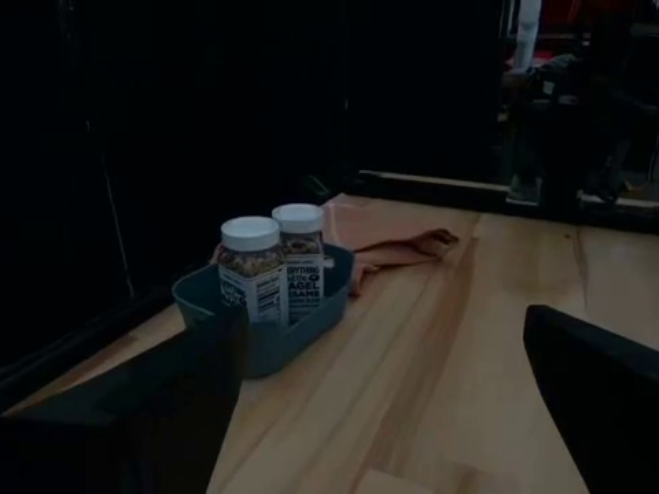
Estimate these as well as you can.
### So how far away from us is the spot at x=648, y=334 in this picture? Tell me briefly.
It's about 39.4 centimetres away.

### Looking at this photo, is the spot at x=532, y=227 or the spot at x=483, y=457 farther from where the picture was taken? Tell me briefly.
It's the spot at x=532, y=227.

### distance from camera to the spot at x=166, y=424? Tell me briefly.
It's about 6.7 centimetres away.

